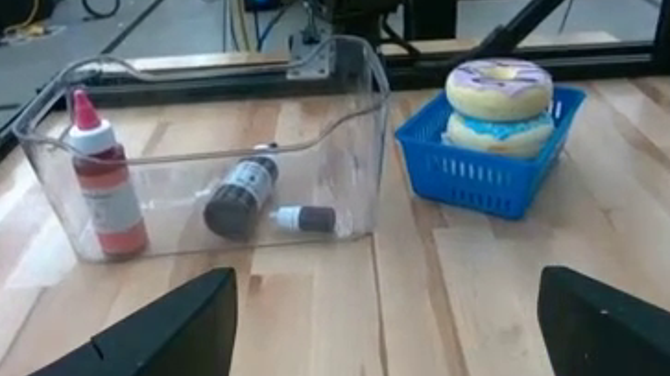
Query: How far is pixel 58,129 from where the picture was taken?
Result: Approx. 638 mm
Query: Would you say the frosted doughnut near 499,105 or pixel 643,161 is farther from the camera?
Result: Pixel 643,161
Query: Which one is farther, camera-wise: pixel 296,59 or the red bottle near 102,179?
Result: Pixel 296,59
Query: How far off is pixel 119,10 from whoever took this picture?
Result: Approx. 4291 mm
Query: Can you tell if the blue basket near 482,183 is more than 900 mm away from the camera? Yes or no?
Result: No
